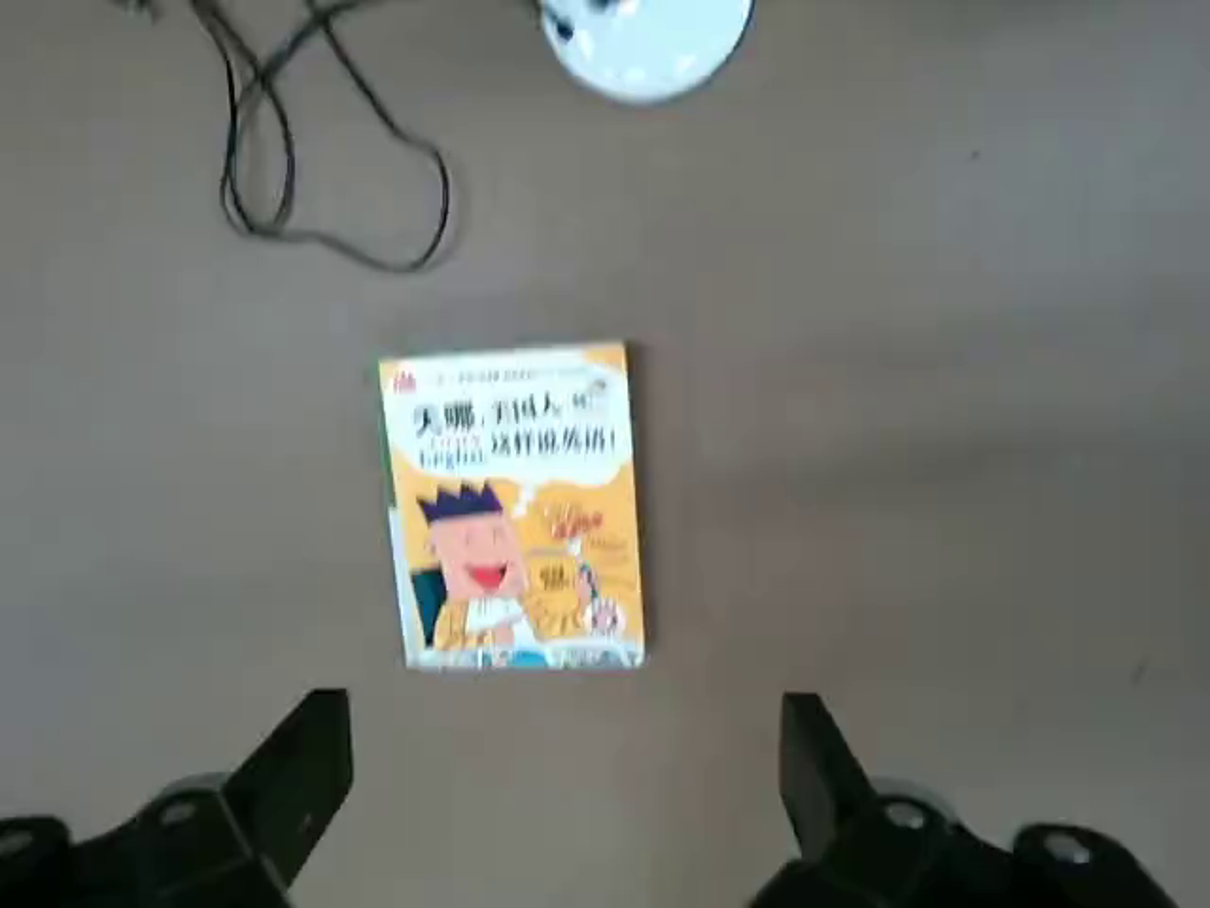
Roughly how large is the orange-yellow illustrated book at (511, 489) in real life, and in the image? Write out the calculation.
Real size ≈ 23.5 cm
Opposite edges: (502, 351), (523, 664)
Size in pixels = √((523 - 502)² + (664 - 351)²) = 314 px
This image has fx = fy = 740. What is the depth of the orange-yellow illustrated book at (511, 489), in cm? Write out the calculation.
Depth = focal length · real size / size in pixels = 740 · 23.5 / 314 = 55.4 cm
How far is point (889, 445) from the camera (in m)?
0.526
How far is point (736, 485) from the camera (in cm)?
54.0
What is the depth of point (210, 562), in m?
0.587
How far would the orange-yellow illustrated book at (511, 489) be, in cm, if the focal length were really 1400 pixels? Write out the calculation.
Depth = focal length · real size / size in pixels = 1400 · 23.5 / 314 = 104.8 cm
